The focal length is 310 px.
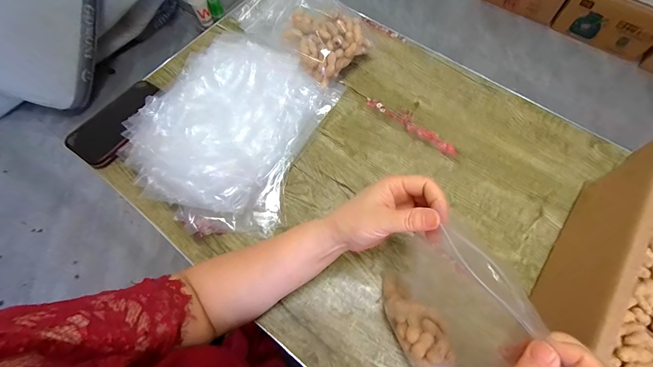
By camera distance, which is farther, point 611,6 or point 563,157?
point 611,6

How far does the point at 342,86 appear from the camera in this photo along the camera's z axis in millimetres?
549

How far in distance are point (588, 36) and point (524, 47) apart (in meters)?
0.25

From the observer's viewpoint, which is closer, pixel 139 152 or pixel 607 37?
pixel 139 152

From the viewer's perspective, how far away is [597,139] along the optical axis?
50.5 cm

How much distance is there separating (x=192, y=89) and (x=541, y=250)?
576 millimetres

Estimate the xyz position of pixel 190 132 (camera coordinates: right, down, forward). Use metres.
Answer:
(-0.203, -0.076, 0.464)

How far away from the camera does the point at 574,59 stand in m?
1.55

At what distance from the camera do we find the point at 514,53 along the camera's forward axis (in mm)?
1600

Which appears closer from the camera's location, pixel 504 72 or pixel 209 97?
pixel 209 97

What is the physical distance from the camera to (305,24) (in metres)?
0.55

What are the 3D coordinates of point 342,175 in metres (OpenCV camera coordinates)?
(0.025, -0.013, 0.486)

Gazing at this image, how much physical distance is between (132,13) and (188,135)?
1.24 meters

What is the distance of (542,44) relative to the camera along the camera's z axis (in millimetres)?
1579

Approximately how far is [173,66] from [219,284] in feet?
1.42

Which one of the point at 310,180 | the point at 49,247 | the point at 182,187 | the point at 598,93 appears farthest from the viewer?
the point at 598,93

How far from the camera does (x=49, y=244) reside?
1.16 m

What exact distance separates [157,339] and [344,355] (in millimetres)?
216

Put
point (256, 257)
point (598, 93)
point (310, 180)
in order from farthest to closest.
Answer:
point (598, 93)
point (310, 180)
point (256, 257)

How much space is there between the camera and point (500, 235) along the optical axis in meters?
0.44

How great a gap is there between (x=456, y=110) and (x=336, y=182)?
0.24 meters

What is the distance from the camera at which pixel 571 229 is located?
0.42 meters

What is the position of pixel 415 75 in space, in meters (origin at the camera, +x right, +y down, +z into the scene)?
(0.161, -0.197, 0.567)
